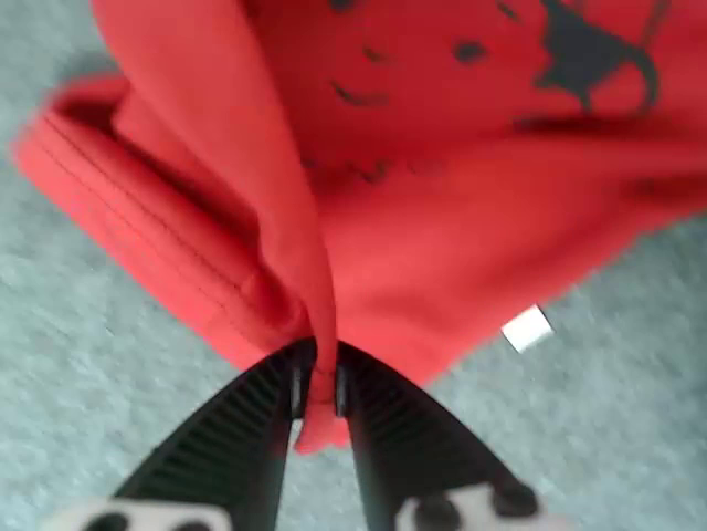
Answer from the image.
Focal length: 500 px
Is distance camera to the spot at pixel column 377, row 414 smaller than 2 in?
Nope.

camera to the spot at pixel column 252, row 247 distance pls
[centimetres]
It's about 15.8 cm away.

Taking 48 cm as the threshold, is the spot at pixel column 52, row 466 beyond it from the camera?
Nope.

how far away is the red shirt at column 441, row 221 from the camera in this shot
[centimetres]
I'd say 15.4 cm.

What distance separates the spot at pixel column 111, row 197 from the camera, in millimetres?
Roughly 153 mm from the viewpoint.

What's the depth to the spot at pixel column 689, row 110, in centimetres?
It's 13.8 cm away.

